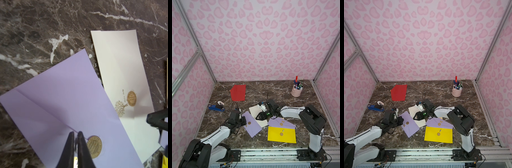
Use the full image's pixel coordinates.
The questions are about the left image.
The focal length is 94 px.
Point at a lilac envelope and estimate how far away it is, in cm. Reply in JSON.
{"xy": [68, 94], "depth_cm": 11.7}
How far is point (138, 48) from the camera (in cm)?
18.3
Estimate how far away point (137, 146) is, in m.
0.16
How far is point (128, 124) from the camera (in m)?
0.16
